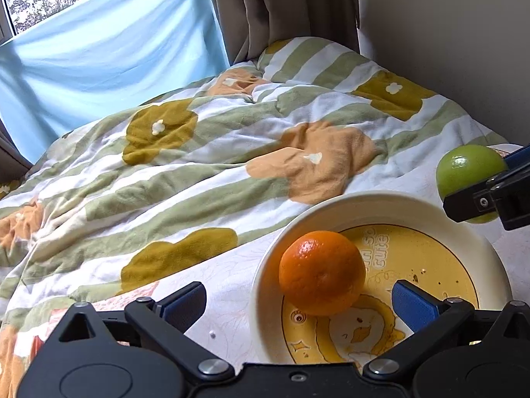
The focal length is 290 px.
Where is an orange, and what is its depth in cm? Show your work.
Location: (321, 268)
Edges: (294, 305), (350, 241)
Size in pixels = sqrt((350 - 294)**2 + (305 - 241)**2) = 85 px
True size ~ 6.0 cm
Distance from the camera = focal length * true size / size in pixels = 290 * 6.0 / 85 = 20.5 cm
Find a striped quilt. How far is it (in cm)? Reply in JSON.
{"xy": [158, 187], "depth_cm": 62.1}
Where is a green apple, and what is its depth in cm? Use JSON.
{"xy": [467, 165], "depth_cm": 15.5}
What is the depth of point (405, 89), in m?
0.733
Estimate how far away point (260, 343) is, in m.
0.179
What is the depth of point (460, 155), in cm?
16.2
